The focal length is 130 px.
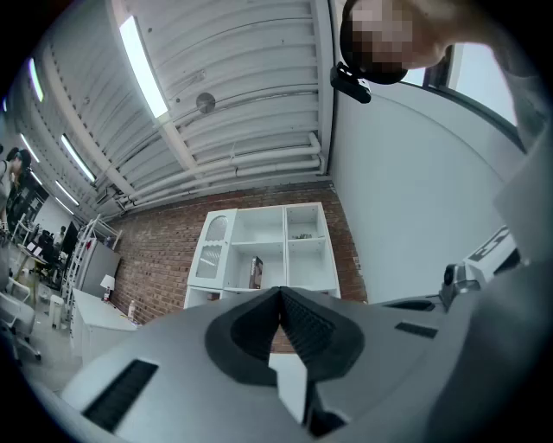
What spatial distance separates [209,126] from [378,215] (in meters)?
1.977

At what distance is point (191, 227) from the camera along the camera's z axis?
1.492 meters

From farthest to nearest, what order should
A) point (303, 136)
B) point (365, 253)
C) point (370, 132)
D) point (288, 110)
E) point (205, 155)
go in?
point (205, 155)
point (303, 136)
point (288, 110)
point (365, 253)
point (370, 132)

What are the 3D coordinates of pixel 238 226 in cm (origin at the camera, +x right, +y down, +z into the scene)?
(-32.4, 4.1, 109.1)

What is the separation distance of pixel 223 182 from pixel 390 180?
177.3cm

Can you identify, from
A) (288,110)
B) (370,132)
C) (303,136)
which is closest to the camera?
(370,132)

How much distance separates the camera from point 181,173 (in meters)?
1.456

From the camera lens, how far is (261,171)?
1.449 metres

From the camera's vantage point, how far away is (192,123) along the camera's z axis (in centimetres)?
125.1

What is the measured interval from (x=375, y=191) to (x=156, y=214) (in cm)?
297.2

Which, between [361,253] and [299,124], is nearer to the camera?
[361,253]

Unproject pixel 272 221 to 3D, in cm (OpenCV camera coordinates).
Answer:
(-3.8, -0.4, 118.5)

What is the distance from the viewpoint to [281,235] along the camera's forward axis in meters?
1.158

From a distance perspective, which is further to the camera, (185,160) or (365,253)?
(185,160)

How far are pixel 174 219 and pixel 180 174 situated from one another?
663 millimetres

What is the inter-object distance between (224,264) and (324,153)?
1.554 metres

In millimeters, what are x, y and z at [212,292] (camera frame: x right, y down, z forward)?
(-424, 463, 745)

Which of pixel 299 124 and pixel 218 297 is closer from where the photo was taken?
pixel 218 297

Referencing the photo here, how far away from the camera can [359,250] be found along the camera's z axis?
3.291 feet

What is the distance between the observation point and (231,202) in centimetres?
162.4

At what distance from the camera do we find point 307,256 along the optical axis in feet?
3.334

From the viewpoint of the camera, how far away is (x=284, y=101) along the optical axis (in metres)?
1.143

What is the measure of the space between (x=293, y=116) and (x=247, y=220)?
51.14 inches
